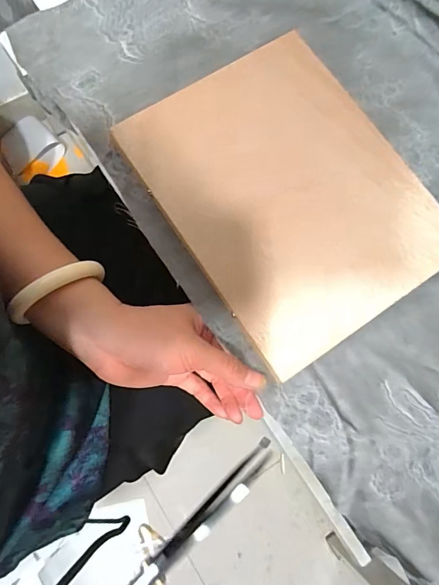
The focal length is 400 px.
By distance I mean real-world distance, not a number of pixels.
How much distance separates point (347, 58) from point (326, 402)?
0.33 meters

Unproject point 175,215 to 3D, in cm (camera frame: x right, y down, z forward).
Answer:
(-3.9, -6.6, 33.5)

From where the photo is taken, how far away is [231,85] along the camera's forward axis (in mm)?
352

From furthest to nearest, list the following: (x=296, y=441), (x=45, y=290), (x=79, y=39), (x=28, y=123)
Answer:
(x=28, y=123), (x=79, y=39), (x=296, y=441), (x=45, y=290)

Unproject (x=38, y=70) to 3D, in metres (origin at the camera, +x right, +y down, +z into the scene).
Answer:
(-0.170, -0.207, 0.354)

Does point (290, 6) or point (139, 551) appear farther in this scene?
point (139, 551)

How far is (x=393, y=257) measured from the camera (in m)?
0.35

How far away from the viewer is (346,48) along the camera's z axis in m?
0.40

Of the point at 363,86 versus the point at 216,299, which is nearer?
the point at 216,299

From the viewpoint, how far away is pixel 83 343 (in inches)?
11.26

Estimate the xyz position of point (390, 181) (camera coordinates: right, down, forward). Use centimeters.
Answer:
(14.8, -9.8, 36.3)

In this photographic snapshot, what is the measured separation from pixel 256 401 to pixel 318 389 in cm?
5.2

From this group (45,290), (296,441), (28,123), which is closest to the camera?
(45,290)

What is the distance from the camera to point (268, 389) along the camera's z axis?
1.057ft

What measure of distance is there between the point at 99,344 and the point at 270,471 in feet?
2.81

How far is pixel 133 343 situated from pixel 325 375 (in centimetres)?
15.8

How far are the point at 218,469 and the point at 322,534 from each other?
0.29m

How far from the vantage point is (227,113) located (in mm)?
346

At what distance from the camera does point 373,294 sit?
338mm

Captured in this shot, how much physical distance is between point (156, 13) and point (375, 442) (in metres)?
0.43

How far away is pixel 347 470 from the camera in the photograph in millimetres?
323

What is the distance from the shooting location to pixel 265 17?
39.7 centimetres

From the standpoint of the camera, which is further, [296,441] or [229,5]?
[229,5]
